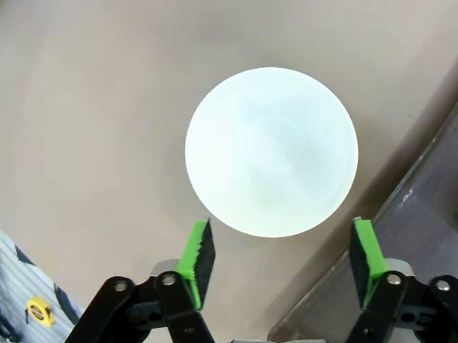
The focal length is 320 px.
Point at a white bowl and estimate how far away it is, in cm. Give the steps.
Position in the image: (271, 146)
Edges: (185, 152), (357, 152)
Span in pixels = 357 - 185 = 172 px
Physical span ≈ 10.9 cm
Depth = focal length * physical span / span in pixels = 320 * 10.9 / 172 = 20.3 cm
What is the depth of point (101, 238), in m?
0.283
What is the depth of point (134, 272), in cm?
28.5
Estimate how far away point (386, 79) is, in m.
0.240
